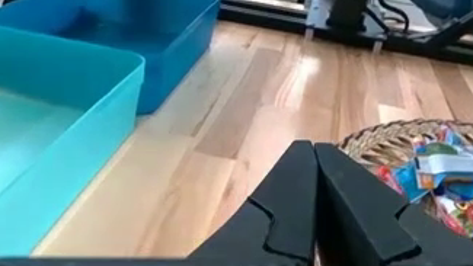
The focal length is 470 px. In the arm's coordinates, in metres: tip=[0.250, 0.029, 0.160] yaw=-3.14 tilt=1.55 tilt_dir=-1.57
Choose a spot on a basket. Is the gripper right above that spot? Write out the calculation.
Basket: pixel (379, 146)
Where the gripper would land: below the image
Offset right in the image ≈ 0.107 m
Offset up in the image ≈ 0.310 m
Image right, in the arm's axes = (cos(yaw), sin(yaw)) = (cos(-3.14), sin(-3.14)) = (-1.000, -0.002)
Image up, in the arm's axes = (-sin(yaw), cos(yaw)) = (0.002, -1.000)
Move = offset right × image right + offset up × image up = 0.107 × (-1.000, -0.002) + 0.310 × (0.002, -1.000) = (-0.106, -0.310) m
Target = tip + move = (0.250, 0.029) + (-0.106, -0.310) = (0.144, -0.281) m
Distance to move = √((-0.106)² + (-0.310)²) = 0.328 m
Lined up (within 0.02 m)? 0.328 ≥ 0.02, so no
